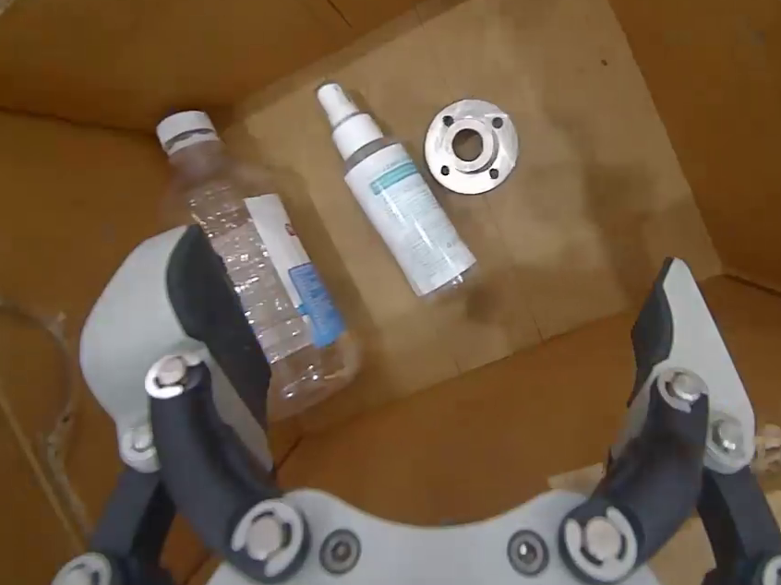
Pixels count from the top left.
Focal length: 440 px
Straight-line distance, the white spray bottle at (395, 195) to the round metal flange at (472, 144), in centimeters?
6 centimeters.
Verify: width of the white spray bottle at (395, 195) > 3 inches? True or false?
False.
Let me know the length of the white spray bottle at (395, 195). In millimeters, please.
140 millimeters.
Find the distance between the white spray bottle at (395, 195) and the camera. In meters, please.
0.24 meters.
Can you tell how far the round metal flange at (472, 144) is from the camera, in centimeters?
27 centimeters.
